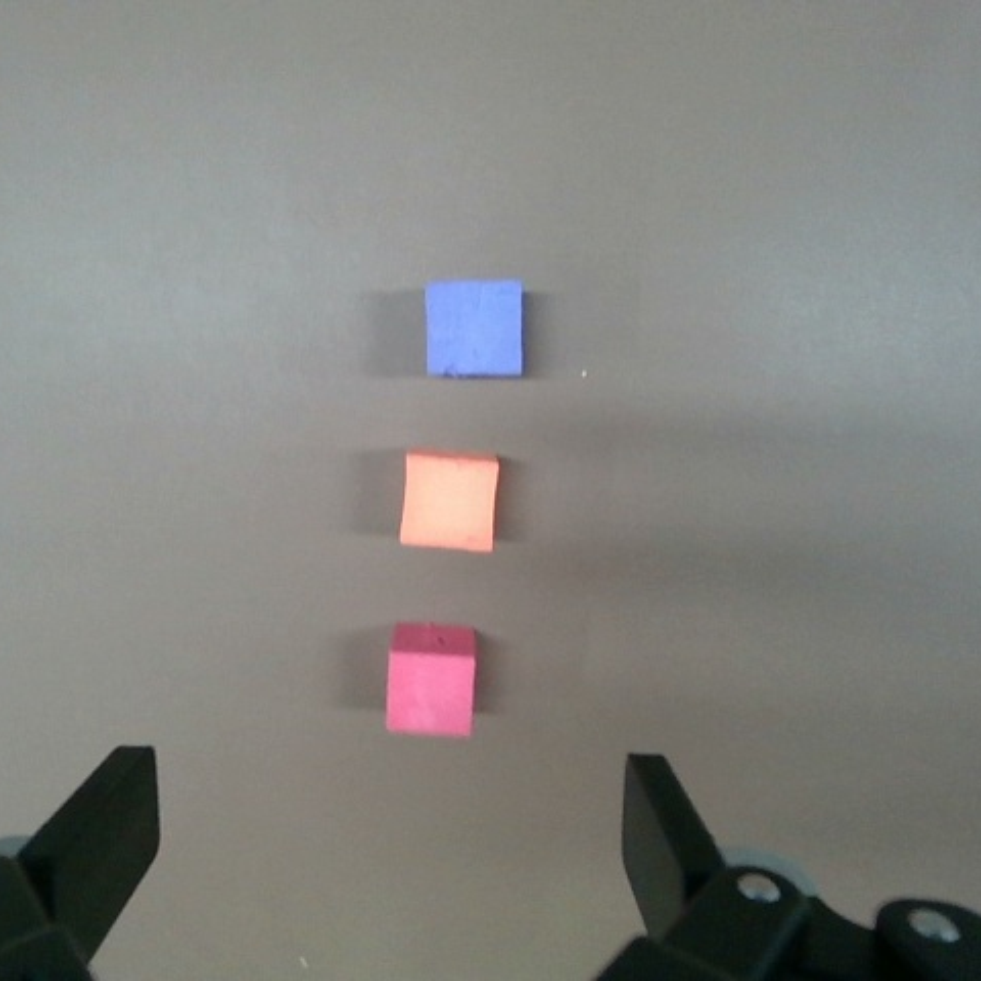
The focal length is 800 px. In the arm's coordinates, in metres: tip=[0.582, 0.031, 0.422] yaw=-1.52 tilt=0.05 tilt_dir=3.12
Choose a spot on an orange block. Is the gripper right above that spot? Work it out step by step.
Orange block: pixel (450, 489)
Going straight down, the gripper lands at: (428, 514)
Offset right in the picture ≈ 0.015 m
Offset up in the picture ≈ 0.017 m
Picture right, in the arm's axes = (cos(yaw), sin(yaw)) = (cos(-1.52), sin(-1.52)) = (0.051, -0.999)
Picture up, in the arm's axes = (-sin(yaw), cos(yaw)) = (0.999, 0.051)
Move = offset right · picture right + offset up · picture up = 0.015 · (0.051, -0.999) + 0.017 · (0.999, 0.051) = (0.018, -0.014) m
New position = tip + move = (0.582, 0.031) + (0.018, -0.014) = (0.600, 0.017) m
Length of the move = √(0.018² + (-0.014)²) = 0.023 m
Lined up (within 0.02 m)? 0.023 ≥ 0.02, so no
